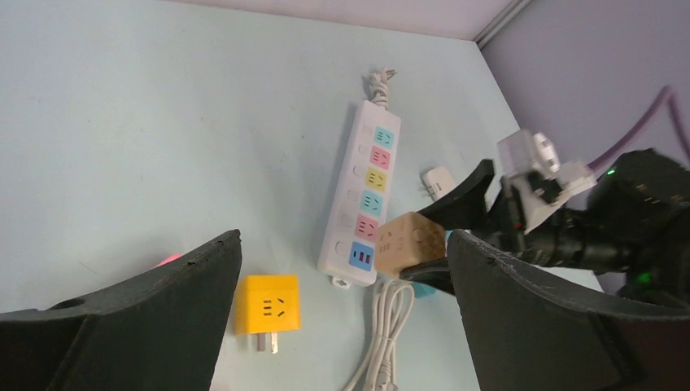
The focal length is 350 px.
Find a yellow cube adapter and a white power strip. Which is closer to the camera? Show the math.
Yellow cube adapter: at (267, 293), depth ≈ 37.0 cm
White power strip: at (365, 181), depth ≈ 52.6 cm
Compare the depths: 37.0 < 52.6
Closer: yellow cube adapter
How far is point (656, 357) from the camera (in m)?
0.052
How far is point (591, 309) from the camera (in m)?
0.065
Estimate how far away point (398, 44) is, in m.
0.747
